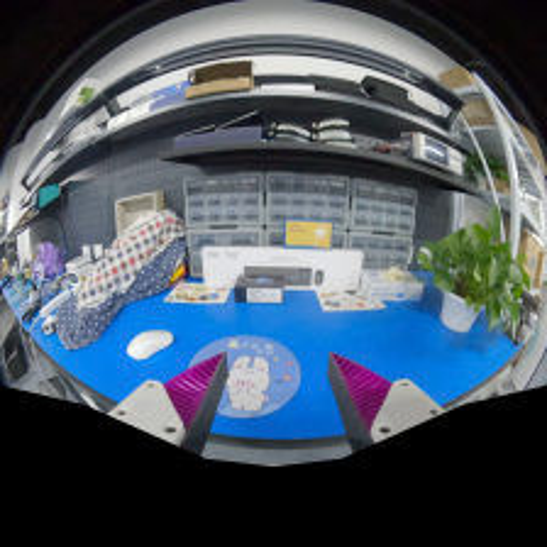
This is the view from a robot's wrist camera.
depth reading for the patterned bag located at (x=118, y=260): 544 mm
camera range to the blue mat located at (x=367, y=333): 482 mm
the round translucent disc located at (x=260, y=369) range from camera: 375 mm
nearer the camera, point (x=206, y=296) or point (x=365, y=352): Point (x=365, y=352)
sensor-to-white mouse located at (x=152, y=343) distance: 385 mm
